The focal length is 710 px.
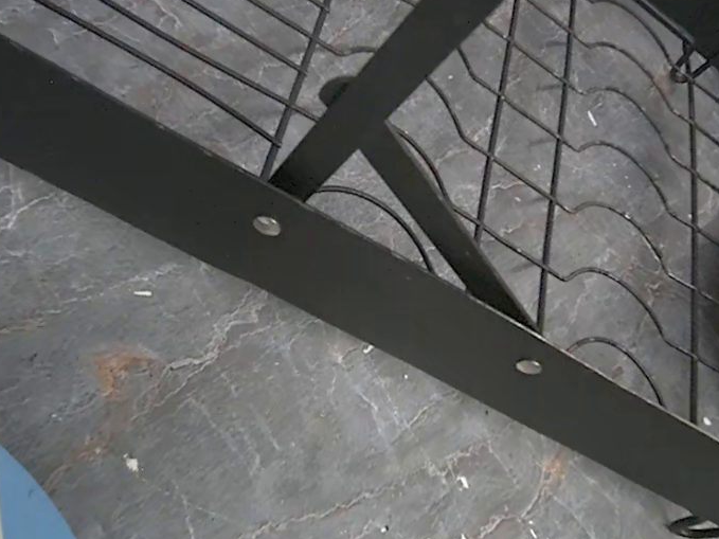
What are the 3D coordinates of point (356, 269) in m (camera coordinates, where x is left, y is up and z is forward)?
(0.001, 0.000, 0.210)

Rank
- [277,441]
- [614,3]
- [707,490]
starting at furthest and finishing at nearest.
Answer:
[614,3], [707,490], [277,441]

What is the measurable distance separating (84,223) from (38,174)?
0.029m

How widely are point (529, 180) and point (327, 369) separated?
12.5 cm

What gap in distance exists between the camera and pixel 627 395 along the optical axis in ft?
0.748

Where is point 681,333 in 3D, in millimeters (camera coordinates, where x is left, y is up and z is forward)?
(-157, -29, 344)

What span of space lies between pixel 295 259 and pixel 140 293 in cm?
6.1

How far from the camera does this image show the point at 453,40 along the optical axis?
0.477ft

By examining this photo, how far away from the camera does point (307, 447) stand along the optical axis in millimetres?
249

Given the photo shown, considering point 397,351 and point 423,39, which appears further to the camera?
point 397,351

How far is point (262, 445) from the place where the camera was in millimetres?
241

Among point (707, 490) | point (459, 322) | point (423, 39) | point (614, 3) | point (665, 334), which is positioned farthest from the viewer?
point (614, 3)

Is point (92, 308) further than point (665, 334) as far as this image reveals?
No

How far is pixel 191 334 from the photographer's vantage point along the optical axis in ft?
0.800

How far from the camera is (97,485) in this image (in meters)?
0.214

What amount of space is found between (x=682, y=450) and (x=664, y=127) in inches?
7.99

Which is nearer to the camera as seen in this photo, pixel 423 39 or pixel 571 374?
pixel 423 39

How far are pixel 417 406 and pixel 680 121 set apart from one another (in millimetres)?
242

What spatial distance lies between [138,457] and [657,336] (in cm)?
23.9

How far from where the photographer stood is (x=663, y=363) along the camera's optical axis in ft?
1.088

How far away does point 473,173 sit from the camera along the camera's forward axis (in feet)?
1.005

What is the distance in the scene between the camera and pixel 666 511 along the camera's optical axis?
32.0 centimetres

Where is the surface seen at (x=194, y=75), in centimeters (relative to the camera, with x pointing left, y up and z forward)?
(6.4, 7.1, 28.2)
